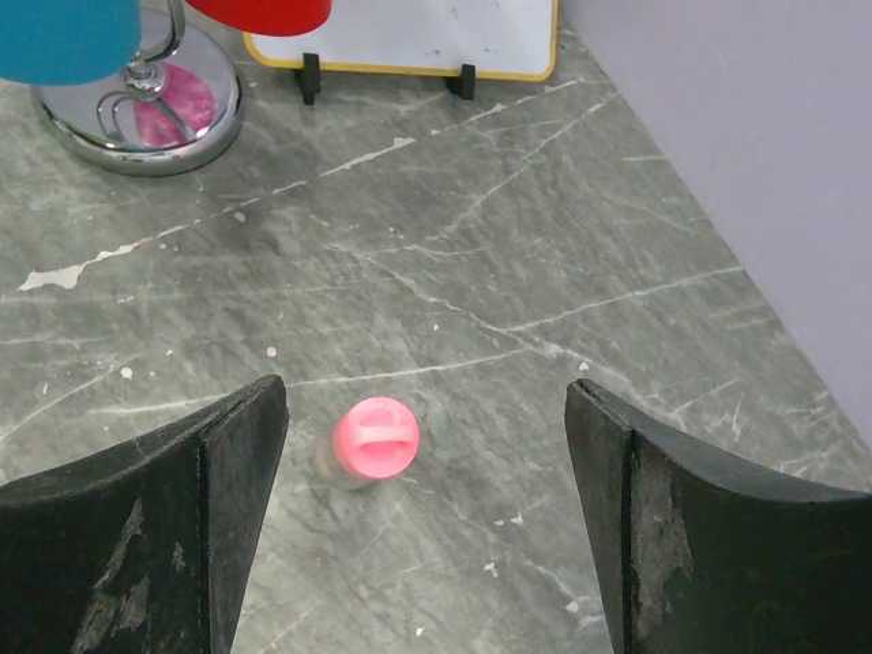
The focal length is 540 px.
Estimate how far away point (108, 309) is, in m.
0.366
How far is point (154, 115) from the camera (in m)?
0.397
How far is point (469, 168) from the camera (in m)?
0.507
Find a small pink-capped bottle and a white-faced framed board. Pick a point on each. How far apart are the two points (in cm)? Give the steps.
Small pink-capped bottle: pixel (374, 442), depth ≈ 26.8 cm
White-faced framed board: pixel (401, 37), depth ≈ 47.5 cm
Difference in the image plane ≈ 31.5 cm
Depth difference = 47.5 - 26.8 = 20.7 cm
Straight-line distance = √(difference in the image plane² + depth difference²) = √(31.5² + 20.7²) = 37.7 cm
